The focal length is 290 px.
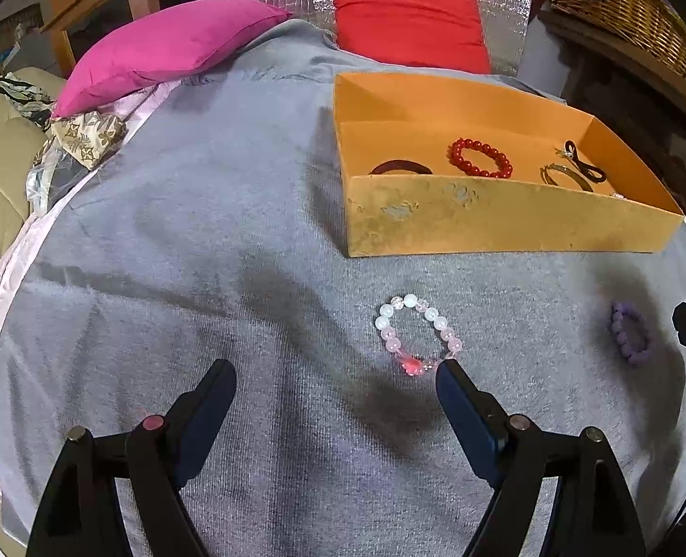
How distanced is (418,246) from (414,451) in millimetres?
117

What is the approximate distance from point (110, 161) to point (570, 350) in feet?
1.824

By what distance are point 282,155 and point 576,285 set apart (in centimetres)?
27.8

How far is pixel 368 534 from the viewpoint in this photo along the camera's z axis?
9.7 centimetres

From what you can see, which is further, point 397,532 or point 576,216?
point 576,216

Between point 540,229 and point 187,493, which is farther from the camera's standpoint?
point 540,229

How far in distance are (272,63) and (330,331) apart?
1.491 ft

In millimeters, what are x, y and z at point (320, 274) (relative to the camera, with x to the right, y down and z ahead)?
(-14, -3, 182)

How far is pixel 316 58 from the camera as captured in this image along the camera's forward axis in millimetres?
394

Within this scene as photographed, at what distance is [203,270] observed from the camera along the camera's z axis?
184 mm

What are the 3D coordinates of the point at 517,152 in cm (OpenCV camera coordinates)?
(19.5, -14.1, 26.2)

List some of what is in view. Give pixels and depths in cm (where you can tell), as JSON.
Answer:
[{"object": "metal bangle", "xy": [565, 177]}, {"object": "red bead bracelet", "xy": [479, 158]}, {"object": "wicker basket", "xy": [620, 0]}, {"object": "orange box", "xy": [500, 223], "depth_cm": 15.9}, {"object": "pink cushion", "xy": [167, 47]}, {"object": "red cushion", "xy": [410, 19]}]

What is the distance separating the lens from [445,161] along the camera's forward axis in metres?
0.239

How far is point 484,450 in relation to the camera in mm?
67

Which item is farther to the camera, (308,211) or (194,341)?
(308,211)

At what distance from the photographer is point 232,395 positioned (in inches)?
4.08

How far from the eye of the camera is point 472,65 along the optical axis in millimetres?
527

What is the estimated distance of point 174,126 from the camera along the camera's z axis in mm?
334
